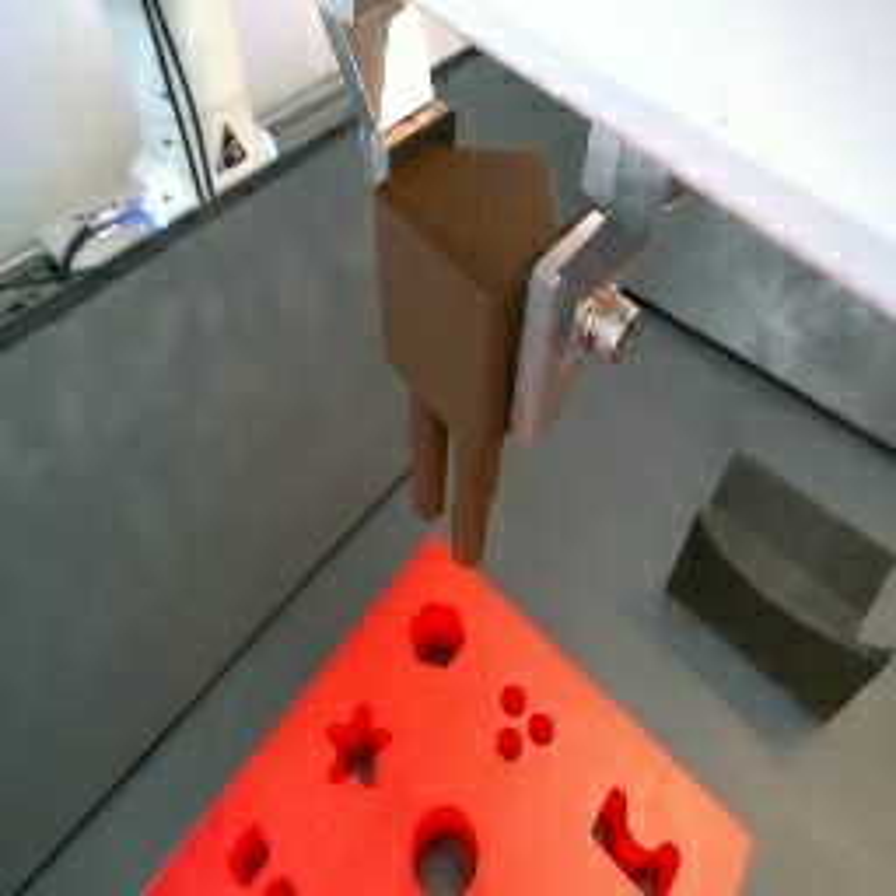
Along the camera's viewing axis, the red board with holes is 32.8cm out.
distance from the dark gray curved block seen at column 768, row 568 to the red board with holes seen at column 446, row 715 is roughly 27.4cm
